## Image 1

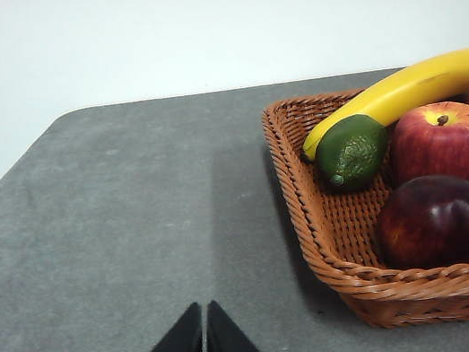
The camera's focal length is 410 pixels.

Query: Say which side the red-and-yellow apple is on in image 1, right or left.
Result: right
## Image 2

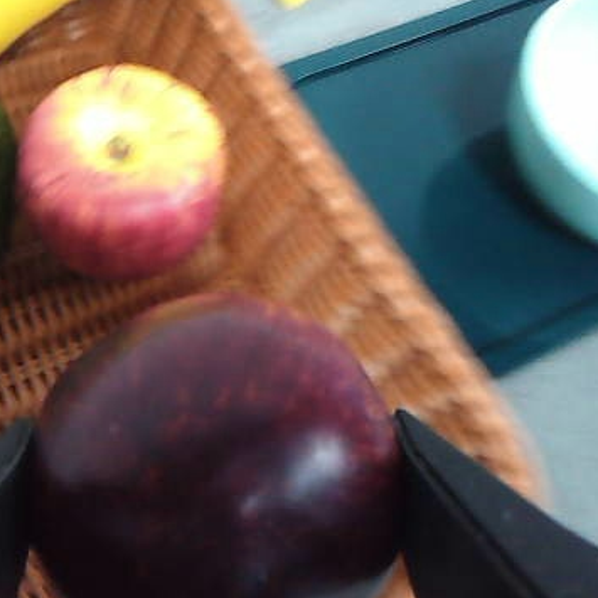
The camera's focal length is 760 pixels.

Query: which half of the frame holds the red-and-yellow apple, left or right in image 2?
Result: left
